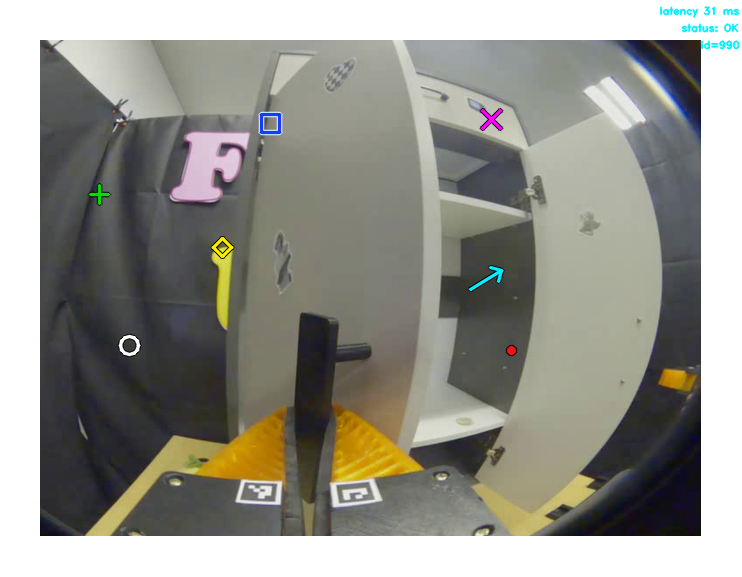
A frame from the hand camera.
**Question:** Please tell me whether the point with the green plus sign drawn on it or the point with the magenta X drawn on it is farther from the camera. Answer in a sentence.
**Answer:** Of the two, the point with the green plus sign drawn on it and the point with the magenta X drawn on it, the farther is the point with the green plus sign drawn on it.

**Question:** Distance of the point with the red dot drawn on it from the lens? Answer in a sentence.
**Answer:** Seen from the camera, the point with the red dot drawn on it lies at a depth of 20.5 cm.

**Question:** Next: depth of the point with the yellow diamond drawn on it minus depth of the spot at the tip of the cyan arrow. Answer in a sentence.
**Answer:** The distance from the camera to the point with the yellow diamond drawn on it exceeds that to the spot at the tip of the cyan arrow by 7.1 cm.

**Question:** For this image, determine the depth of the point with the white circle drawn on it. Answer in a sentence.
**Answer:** The distance between the lens and the point with the white circle drawn on it is 24.8 cm.

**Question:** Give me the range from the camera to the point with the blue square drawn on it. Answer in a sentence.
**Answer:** Along the camera's viewing axis, the point with the blue square drawn on it is 19.2 cm out.

